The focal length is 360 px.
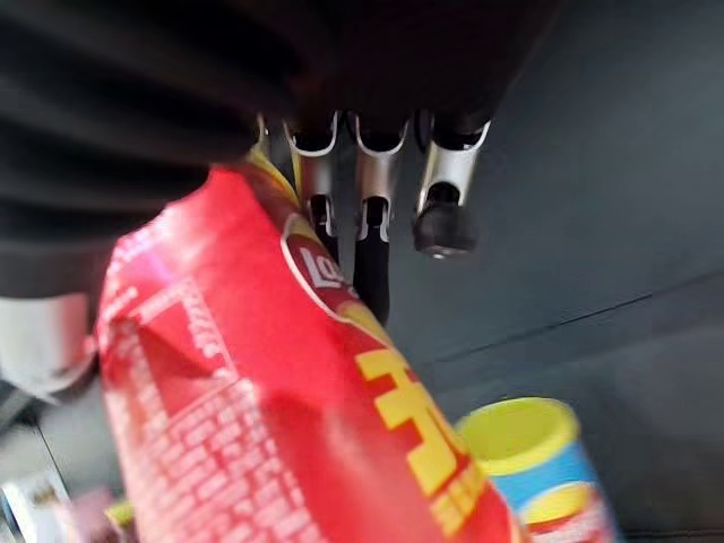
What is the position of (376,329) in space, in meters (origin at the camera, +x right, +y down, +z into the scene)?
(0.007, 0.010, 0.083)

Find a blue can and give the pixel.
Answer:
(553,471)

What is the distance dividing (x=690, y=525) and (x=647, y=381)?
131mm

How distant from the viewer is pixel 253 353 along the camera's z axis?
0.071m

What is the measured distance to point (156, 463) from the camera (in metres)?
0.068

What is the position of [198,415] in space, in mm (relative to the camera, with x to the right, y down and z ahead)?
(-28, 24, 68)

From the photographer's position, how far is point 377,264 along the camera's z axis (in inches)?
5.31

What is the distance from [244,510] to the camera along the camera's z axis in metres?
0.060

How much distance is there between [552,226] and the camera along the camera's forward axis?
0.308 m

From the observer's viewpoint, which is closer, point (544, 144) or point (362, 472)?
point (362, 472)

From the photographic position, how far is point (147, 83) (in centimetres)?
4.4

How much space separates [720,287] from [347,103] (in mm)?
334

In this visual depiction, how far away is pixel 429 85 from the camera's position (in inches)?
2.59

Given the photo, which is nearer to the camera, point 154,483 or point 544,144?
point 154,483

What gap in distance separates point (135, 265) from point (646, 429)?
0.390 m

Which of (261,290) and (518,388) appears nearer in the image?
(261,290)

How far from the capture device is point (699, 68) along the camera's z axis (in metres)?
0.237

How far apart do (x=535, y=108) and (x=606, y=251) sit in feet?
0.429
